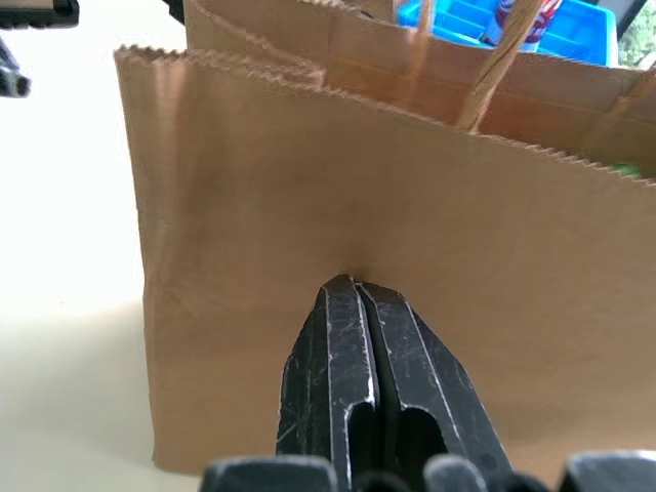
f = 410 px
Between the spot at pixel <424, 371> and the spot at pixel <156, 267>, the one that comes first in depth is the spot at pixel <424, 371>.
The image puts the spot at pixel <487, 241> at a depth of 0.091 meters.
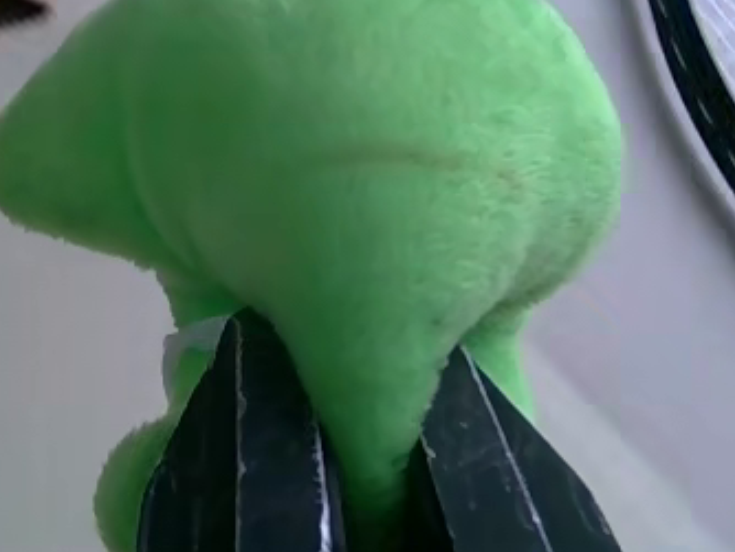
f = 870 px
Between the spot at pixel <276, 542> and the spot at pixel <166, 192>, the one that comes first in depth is the spot at pixel <276, 542>.
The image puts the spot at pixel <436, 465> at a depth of 0.068 meters.
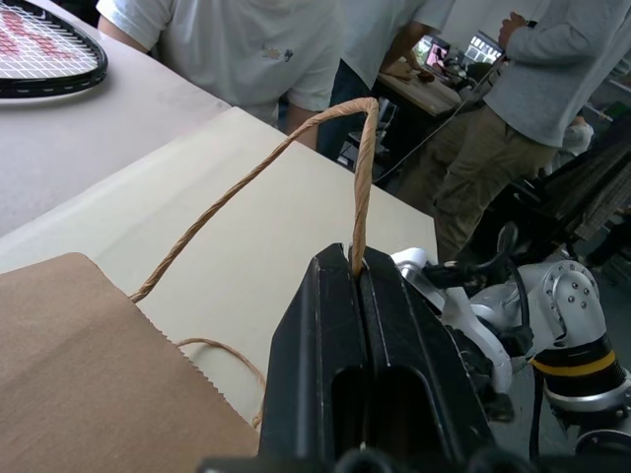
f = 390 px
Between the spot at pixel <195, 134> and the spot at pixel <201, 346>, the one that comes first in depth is the spot at pixel <201, 346>.
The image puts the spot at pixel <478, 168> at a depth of 1.252 meters.
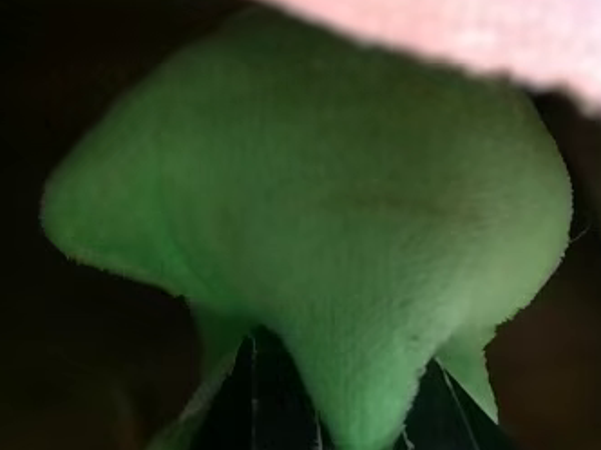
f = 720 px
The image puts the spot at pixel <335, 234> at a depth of 0.073 meters.
